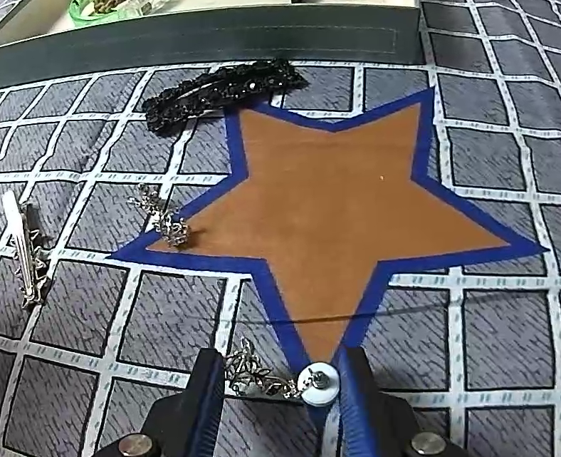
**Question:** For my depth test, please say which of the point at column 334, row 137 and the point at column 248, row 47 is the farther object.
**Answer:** It's the point at column 248, row 47.

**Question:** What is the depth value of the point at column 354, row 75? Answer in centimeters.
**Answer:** I'd say 21.6 cm.

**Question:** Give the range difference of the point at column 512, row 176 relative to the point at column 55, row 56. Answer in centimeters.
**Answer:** Just about -6.6 cm.

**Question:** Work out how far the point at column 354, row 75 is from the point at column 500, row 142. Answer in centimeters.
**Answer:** Around 8.1 cm.

